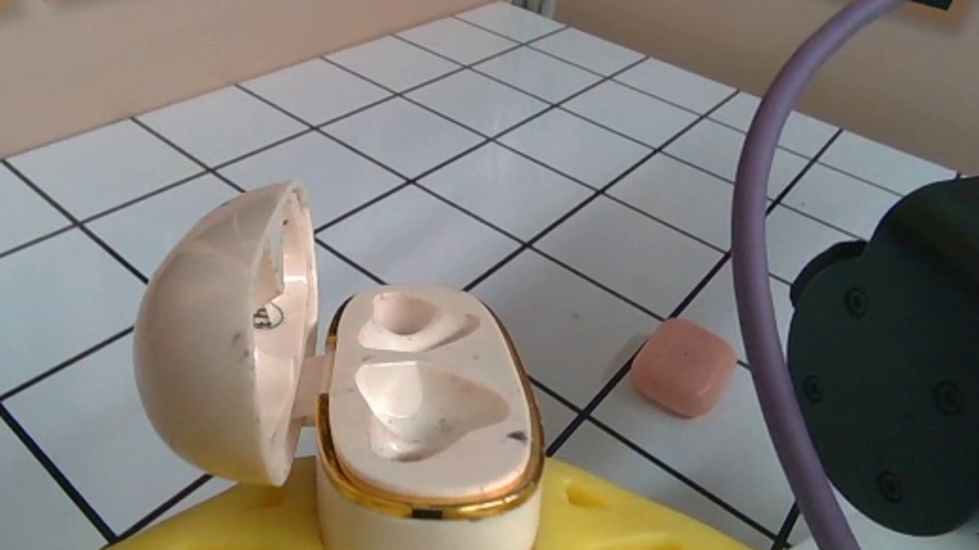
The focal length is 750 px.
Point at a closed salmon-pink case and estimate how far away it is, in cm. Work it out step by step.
Position in the image: (685, 367)
Opposite edges: (644, 344), (722, 393)
Size in pixels = sqrt((722 - 644)**2 + (393 - 344)**2) = 92 px
Real size ~ 4.5 cm
Depth = focal length * real size / size in pixels = 750 * 4.5 / 92 = 36.7 cm
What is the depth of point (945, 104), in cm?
68.6
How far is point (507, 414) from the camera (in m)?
0.074
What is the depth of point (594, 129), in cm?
64.0
